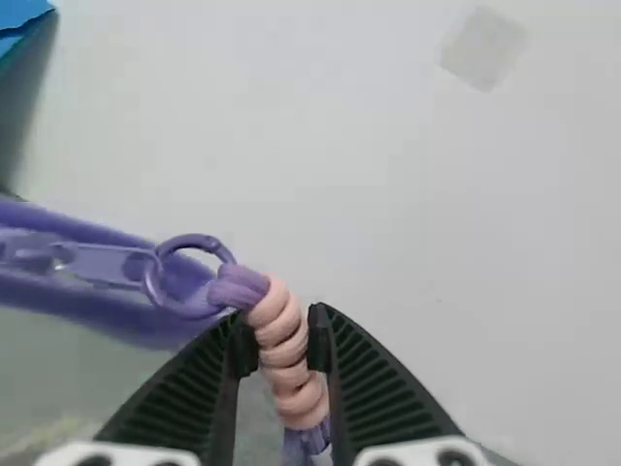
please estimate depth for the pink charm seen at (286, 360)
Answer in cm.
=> 11.9
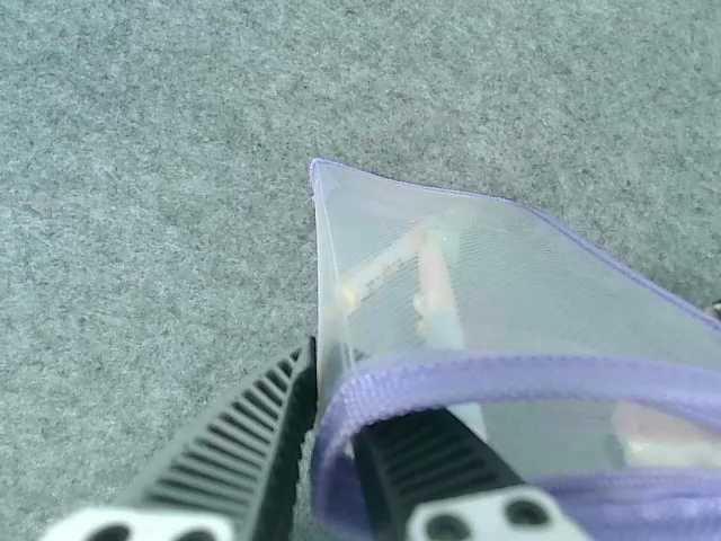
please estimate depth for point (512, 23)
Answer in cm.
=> 32.8
